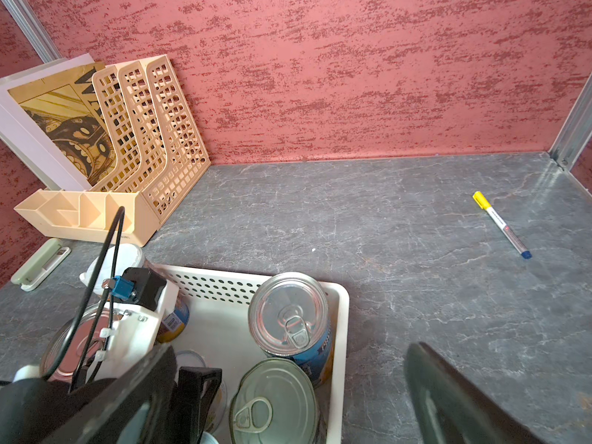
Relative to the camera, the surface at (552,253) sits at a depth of 15 inches.
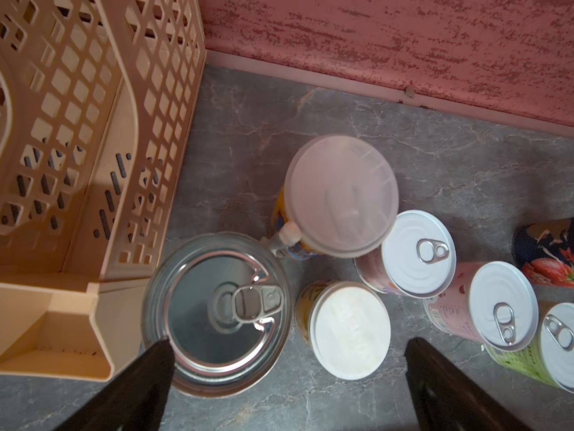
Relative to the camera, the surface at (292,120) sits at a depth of 12 inches.
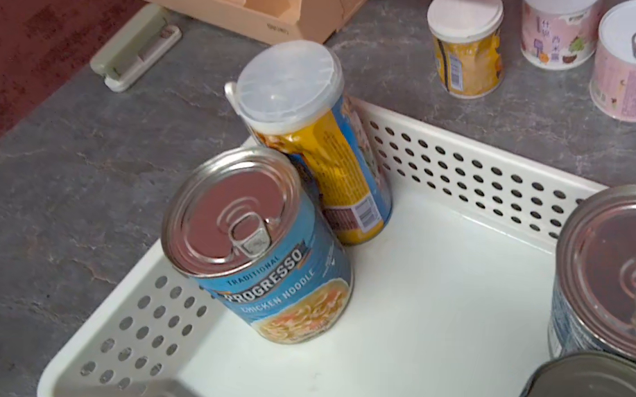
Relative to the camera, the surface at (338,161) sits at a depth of 12 inches.
